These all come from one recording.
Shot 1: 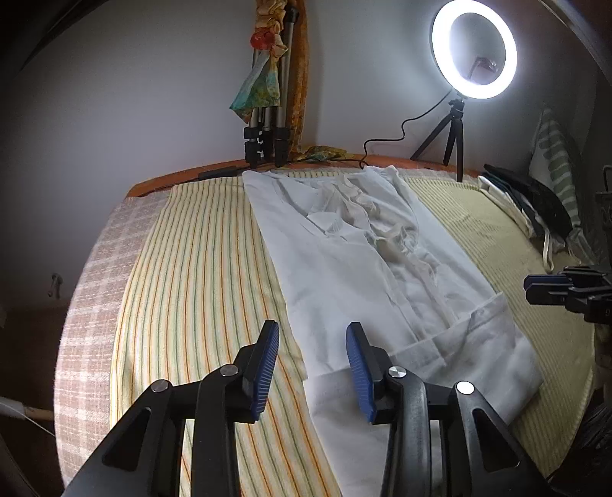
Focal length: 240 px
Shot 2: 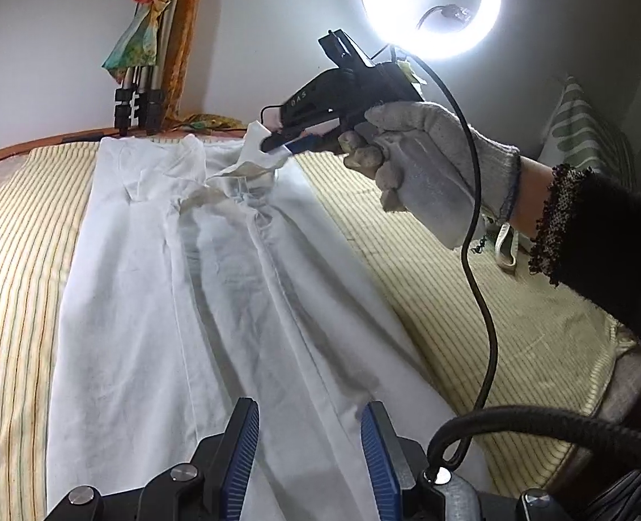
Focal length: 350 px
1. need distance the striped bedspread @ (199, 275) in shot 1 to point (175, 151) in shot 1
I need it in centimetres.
The distance is about 31.5 cm.
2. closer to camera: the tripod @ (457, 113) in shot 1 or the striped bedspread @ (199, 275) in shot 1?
Should be the striped bedspread.
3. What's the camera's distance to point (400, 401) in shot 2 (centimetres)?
About 20.6 cm.
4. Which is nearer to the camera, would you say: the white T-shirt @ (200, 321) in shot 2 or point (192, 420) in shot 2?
Should be point (192, 420) in shot 2.
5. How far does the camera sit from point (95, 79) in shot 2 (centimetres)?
Its depth is about 42.7 cm.
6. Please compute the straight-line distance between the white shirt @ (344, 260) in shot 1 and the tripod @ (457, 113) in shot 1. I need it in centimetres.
~48.6 cm
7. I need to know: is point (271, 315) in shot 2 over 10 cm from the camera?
yes
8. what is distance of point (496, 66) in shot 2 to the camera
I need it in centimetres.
The depth is 65.3 cm.
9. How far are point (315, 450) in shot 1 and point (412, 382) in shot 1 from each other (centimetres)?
Roughly 10.7 cm in a straight line.
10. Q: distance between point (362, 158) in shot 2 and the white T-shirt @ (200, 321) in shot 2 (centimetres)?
Approximately 19.1 cm.
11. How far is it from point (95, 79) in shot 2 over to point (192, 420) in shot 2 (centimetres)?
Roughly 56.1 cm.
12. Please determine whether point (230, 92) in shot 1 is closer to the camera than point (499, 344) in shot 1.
no
